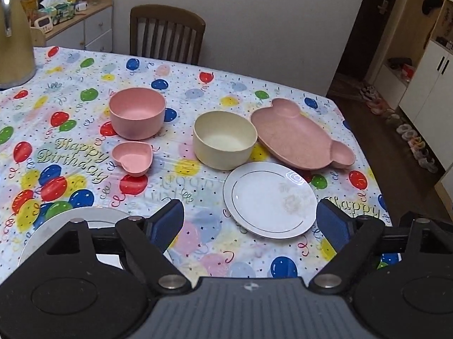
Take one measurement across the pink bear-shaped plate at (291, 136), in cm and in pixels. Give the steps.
Actual span ≈ 19.2 cm
Opposite edges: (260, 108), (328, 165)
Apparent span = √((328 - 260)² + (165 - 108)²) = 89 px
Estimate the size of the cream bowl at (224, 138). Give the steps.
Actual span ≈ 11.1 cm
Opposite edges: (193, 127), (251, 152)
Apparent span = √((251 - 193)² + (152 - 127)²) = 63 px
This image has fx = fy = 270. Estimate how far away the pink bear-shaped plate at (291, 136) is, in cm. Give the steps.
Depth = focal length · actual span / apparent span = 270 · 19.2 / 89 = 58.2 cm
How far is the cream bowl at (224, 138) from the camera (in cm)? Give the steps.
Depth = focal length · actual span / apparent span = 270 · 11.1 / 63 = 47.6 cm
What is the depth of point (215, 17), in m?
1.237
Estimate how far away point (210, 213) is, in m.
0.374
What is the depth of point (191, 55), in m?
1.256
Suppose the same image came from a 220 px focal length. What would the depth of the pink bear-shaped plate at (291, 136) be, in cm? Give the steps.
Depth = focal length · actual span / apparent span = 220 · 19.2 / 89 = 47.5 cm
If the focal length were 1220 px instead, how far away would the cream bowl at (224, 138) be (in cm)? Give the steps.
Depth = focal length · actual span / apparent span = 1220 · 11.1 / 63 = 215.0 cm
